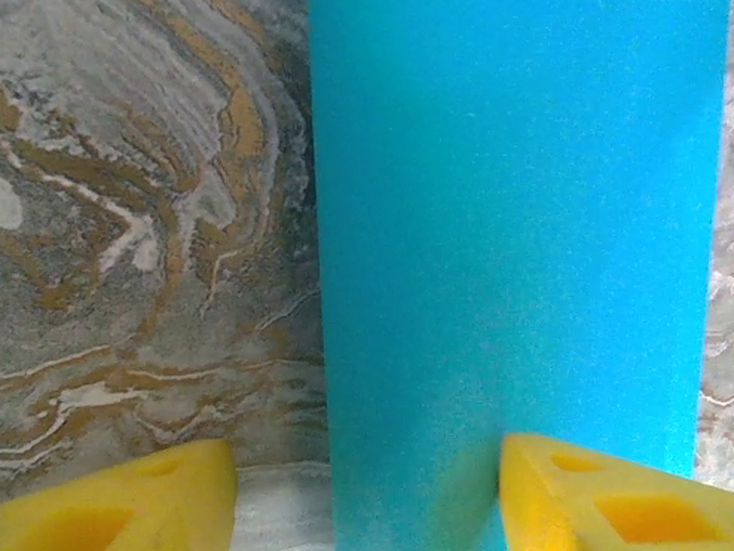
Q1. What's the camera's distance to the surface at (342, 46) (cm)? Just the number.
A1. 8.6

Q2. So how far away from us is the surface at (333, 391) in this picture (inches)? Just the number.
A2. 3.9

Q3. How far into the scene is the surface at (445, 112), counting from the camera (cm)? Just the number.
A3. 9.4

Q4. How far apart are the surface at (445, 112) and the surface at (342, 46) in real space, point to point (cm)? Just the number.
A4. 2.0

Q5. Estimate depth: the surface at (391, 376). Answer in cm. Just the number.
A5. 10.0

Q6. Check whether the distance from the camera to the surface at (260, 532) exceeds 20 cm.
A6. no

